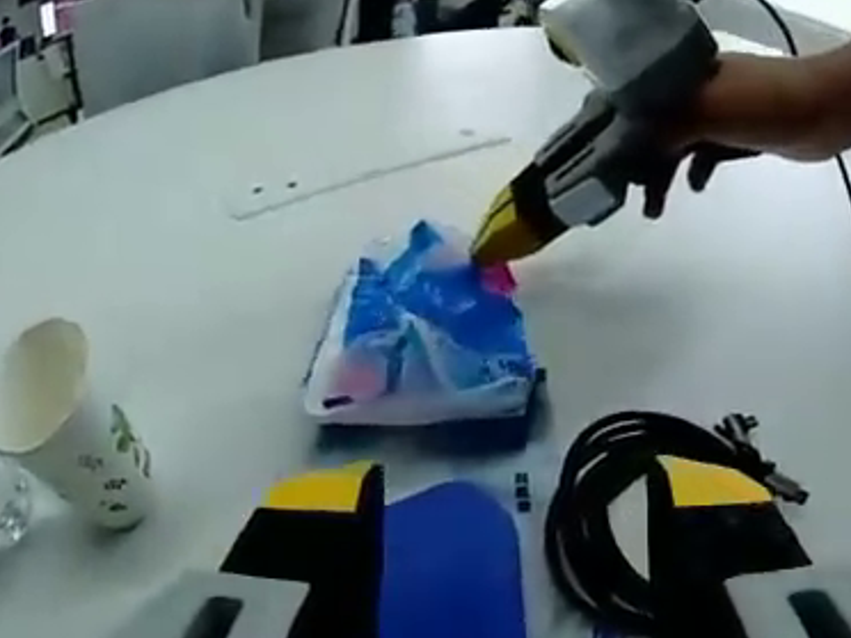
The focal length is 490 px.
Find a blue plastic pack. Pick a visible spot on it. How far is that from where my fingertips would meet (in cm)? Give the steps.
Where the fingertips would meet: pixel (489, 450), depth: about 12.4 cm
Blue plastic pack: pixel (424, 346), depth: about 21.2 cm
Ahead = object depth - fingertip depth = 21.2 - 12.4 = 8.8 cm
Right of the fingertips: about -3.1 cm
Down from the fingertips: about -1.4 cm
Total distance = sqrt(ahead^2 + right^2 + down^2) = sqrt(8.8^2 + (-3.1)^2 + (-1.4)^2) = 9.4 cm
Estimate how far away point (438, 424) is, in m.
0.220
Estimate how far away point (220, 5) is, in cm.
89.9
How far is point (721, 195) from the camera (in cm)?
43.5
